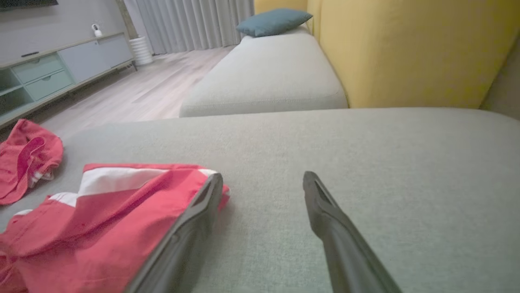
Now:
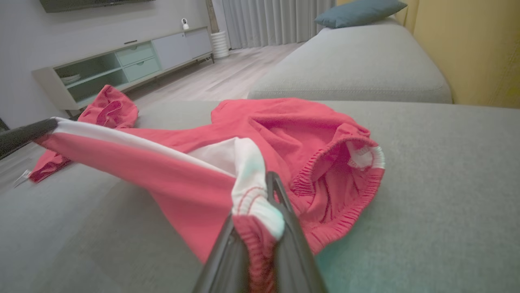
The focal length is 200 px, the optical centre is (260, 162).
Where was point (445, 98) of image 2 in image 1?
[341, 101]
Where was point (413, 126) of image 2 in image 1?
[310, 133]
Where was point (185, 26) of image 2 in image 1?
[97, 32]
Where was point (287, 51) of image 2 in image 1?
[215, 56]
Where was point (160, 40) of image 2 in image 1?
[68, 50]
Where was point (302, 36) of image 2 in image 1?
[228, 40]
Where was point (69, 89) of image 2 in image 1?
out of view
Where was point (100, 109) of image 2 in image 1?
[19, 147]
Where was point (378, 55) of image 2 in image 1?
[290, 67]
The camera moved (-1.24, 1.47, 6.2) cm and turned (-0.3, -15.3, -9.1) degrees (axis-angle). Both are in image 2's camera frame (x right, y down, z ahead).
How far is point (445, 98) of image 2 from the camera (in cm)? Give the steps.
Match in image 1: (341, 101)
Lens distortion: too large to triangulate
Estimated depth ≈ 45.0 cm
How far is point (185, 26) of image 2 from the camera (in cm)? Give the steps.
Match in image 1: (97, 32)
Lens distortion: too large to triangulate
Estimated depth ≈ 275.2 cm
